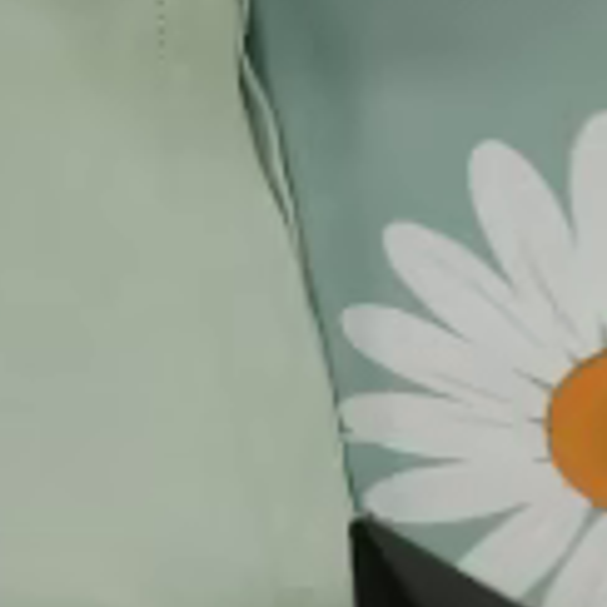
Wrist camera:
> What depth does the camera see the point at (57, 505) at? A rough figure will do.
28 centimeters
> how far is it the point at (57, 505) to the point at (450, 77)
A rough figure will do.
15 centimeters
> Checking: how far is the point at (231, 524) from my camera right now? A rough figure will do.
27 centimeters
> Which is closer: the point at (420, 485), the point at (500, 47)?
The point at (500, 47)
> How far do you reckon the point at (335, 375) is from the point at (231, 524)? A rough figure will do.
5 centimeters
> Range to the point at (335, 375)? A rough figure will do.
24 centimeters
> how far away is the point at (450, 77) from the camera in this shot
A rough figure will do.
20 centimeters
